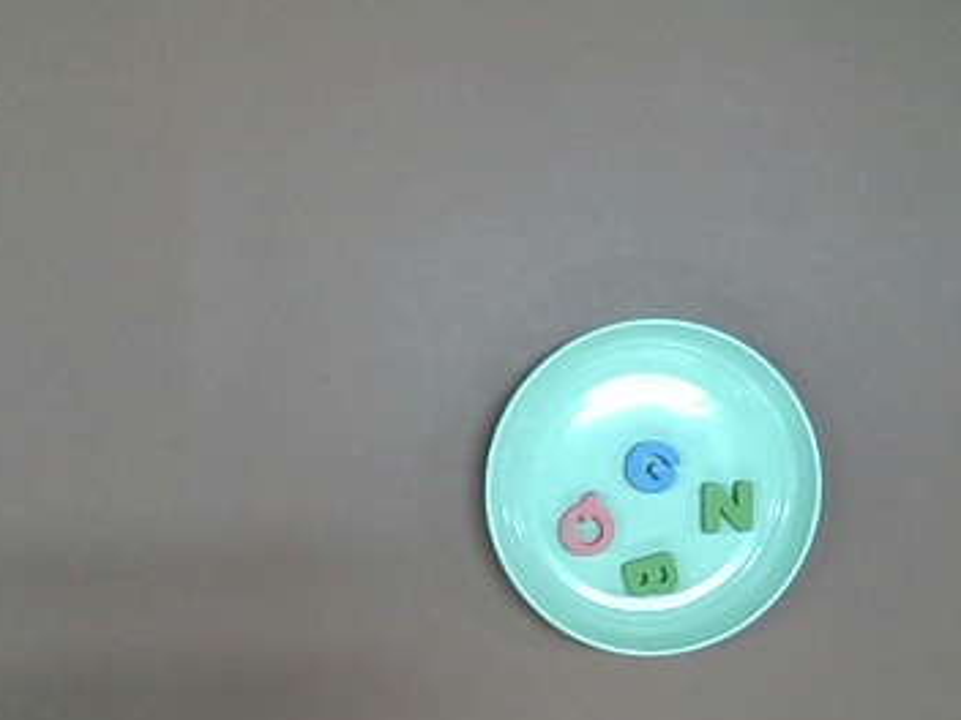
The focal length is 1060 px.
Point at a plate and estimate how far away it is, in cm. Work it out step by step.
Pixel: (651, 470)
Endpoints: (653, 320), (653, 655)
Size in pixels = 655 − 320 = 335 px
Physical size ≈ 19.8 cm
Depth = focal length × physical size / size in pixels = 1060 × 19.8 / 335 = 62.7 cm
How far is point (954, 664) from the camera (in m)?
0.650
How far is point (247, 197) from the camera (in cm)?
62.2
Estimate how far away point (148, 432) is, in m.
0.632
